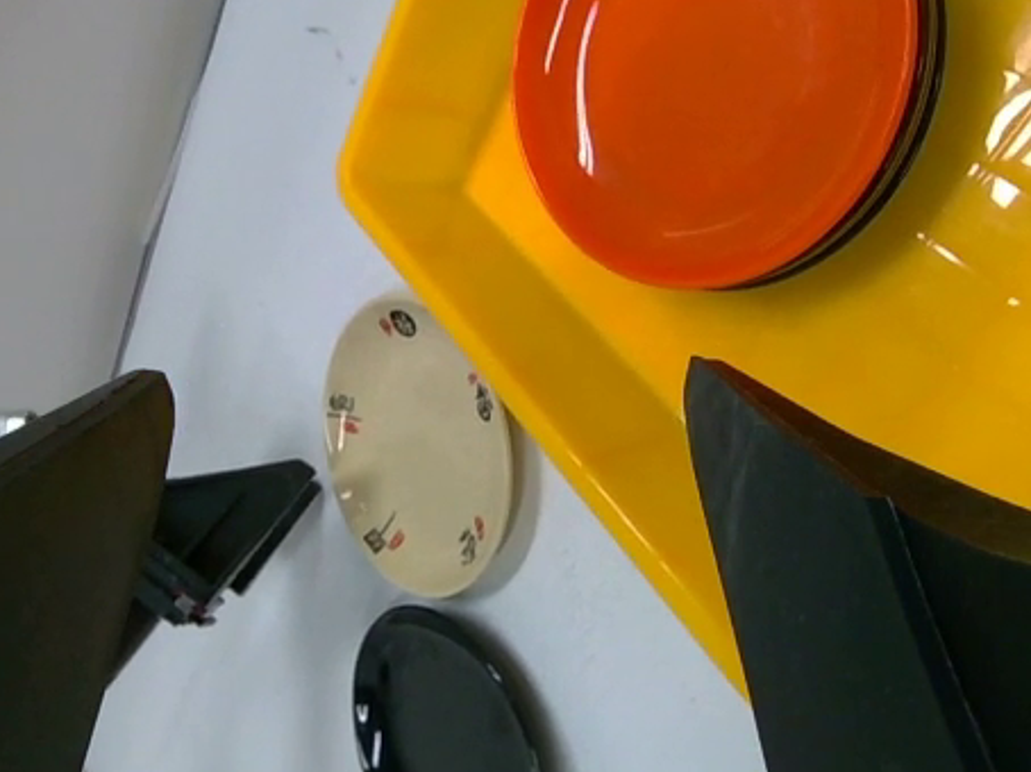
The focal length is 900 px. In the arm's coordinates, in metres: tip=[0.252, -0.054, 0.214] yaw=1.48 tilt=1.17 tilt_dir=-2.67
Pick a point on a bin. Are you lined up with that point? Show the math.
Bin: at (998, 330)
Where the gripper would land if it went straight down: (940, 333)
Error right in the picture ≈ 0.016 m
Error up in the picture ≈ 0.001 m
Picture right, in the arm's axes = (cos(yaw), sin(yaw)) = (cos(1.48), sin(1.48)) = (0.091, 0.996)
Picture up, in the arm's axes = (-sin(yaw), cos(yaw)) = (-0.996, 0.091)
Move = error right · picture right + error up · picture up = 0.016 · (0.091, 0.996) + 0.001 · (-0.996, 0.091) = (0.000, 0.016) m
New position = tip + move = (0.252, -0.054) + (0.000, 0.016) = (0.252, -0.038) m
Length of the move = √(0.000² + 0.016²) = 0.016 m
Lined up (within 0.02 m)? 0.016 < 0.02, so yes
